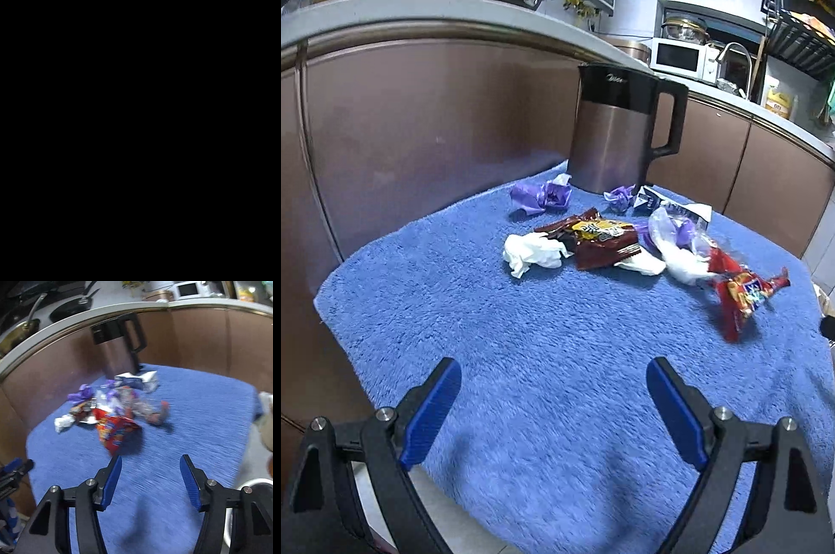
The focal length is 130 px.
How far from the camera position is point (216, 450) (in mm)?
166

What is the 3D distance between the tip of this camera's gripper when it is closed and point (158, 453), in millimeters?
78

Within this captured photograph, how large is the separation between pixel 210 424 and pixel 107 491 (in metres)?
0.21

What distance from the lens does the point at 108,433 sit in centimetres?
19.9

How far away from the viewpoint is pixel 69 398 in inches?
16.60

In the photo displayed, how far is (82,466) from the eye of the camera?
0.22m

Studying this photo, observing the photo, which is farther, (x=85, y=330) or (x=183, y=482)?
(x=85, y=330)

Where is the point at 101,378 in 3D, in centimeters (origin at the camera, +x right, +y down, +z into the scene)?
(-16.0, -17.8, 56.2)

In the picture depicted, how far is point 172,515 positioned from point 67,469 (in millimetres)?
217

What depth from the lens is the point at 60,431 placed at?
0.35 m

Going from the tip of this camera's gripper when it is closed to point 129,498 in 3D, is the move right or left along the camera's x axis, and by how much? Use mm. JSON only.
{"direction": "left", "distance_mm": 26}

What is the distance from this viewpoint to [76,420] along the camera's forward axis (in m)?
0.34

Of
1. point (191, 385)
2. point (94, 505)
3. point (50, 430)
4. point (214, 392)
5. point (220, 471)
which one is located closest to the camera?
point (94, 505)

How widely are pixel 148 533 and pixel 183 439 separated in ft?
0.51

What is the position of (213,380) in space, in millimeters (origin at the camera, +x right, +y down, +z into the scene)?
(215, -107, 309)

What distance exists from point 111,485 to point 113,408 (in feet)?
0.67

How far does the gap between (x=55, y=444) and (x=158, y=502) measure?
0.31 metres

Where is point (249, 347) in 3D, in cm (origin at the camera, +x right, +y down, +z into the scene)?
(72.7, -48.7, 51.8)

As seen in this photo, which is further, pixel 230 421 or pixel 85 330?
pixel 85 330

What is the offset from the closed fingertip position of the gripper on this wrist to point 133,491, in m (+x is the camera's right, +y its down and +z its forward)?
(-0.021, 0.062, 0.036)

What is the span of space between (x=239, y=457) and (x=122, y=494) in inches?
7.26

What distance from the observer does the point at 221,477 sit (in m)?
0.13

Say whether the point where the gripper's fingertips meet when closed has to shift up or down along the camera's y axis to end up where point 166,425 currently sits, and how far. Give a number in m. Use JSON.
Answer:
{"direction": "up", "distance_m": 0.028}

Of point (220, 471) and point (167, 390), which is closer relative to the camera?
point (220, 471)

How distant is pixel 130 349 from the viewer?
1.378ft

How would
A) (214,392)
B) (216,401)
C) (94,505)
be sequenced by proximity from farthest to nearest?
(214,392)
(216,401)
(94,505)

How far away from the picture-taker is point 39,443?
13.36 inches
